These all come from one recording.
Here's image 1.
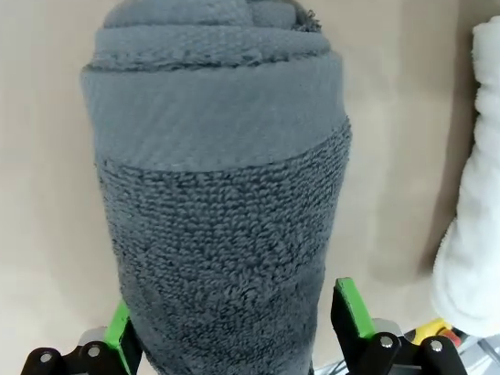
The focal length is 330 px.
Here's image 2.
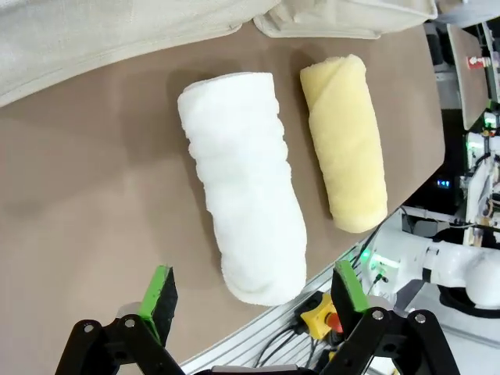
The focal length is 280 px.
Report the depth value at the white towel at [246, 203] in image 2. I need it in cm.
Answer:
22.6 cm.
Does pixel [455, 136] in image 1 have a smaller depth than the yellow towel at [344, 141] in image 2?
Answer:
Yes.
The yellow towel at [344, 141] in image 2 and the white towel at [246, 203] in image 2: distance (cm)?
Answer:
14.6 cm.
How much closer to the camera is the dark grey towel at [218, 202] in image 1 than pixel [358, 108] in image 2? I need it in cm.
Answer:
21.4 cm.
